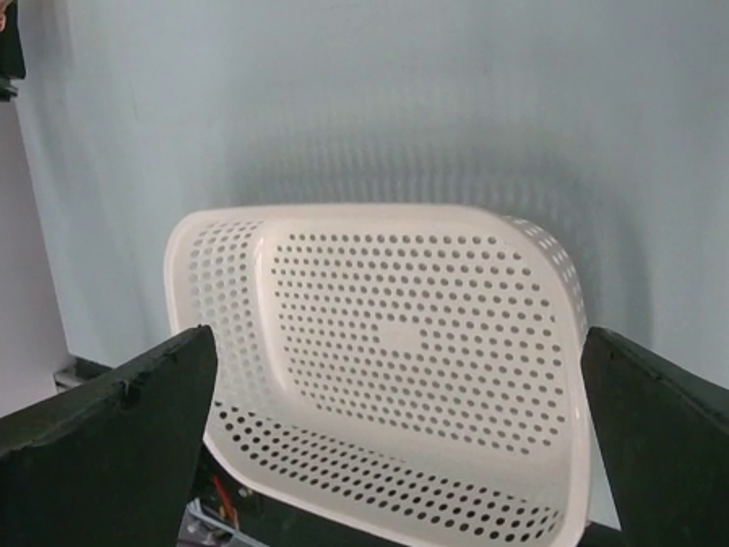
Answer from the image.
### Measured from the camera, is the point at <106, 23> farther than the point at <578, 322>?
Yep

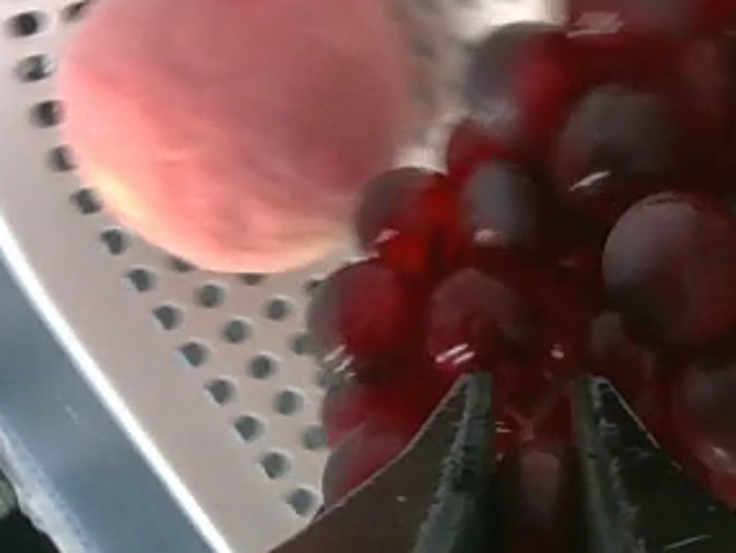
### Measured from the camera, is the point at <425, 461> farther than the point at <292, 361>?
Nope

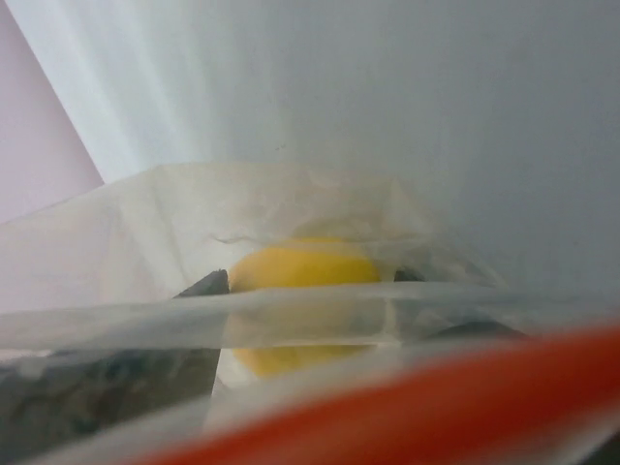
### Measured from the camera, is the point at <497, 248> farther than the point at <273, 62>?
Nope

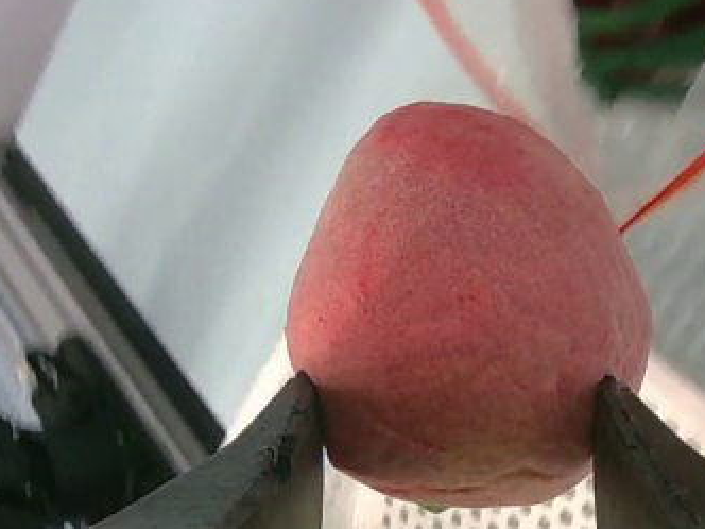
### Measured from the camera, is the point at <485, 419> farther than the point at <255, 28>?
Nope

